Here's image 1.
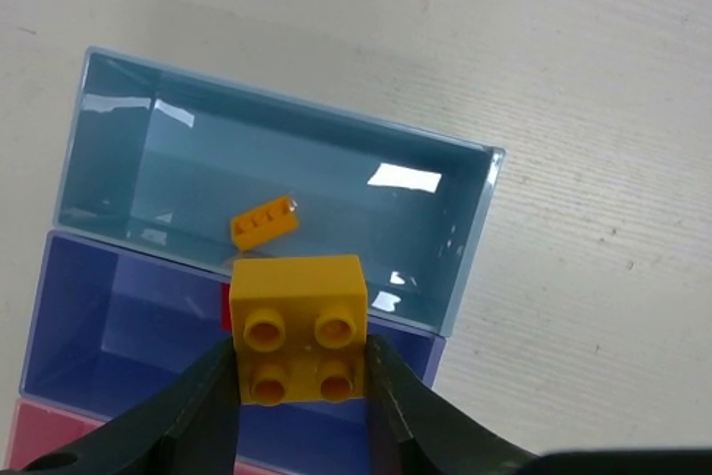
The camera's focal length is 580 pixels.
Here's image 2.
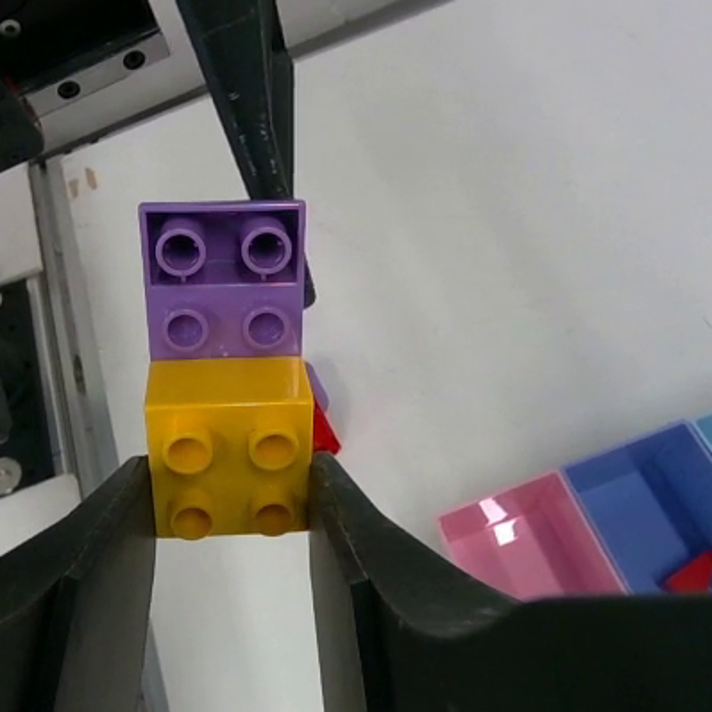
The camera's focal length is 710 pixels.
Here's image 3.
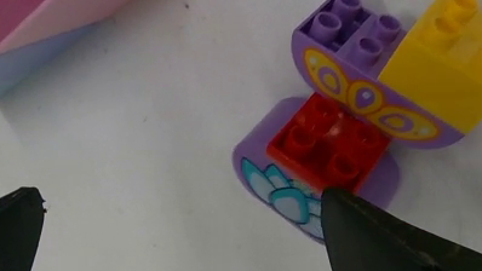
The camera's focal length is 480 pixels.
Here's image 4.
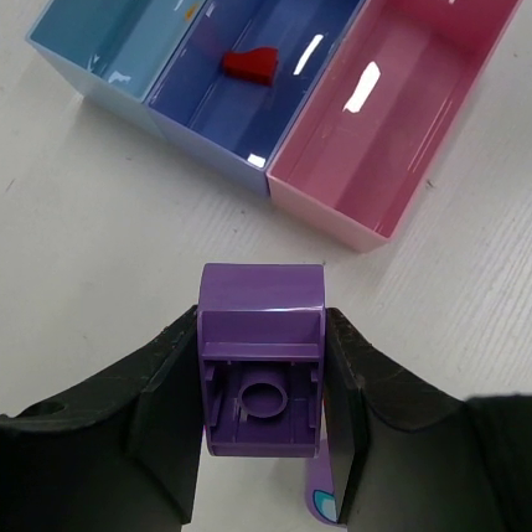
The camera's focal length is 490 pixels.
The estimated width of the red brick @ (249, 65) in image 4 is 2 cm.
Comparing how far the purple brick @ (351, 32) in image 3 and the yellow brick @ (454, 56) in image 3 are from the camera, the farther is the purple brick.
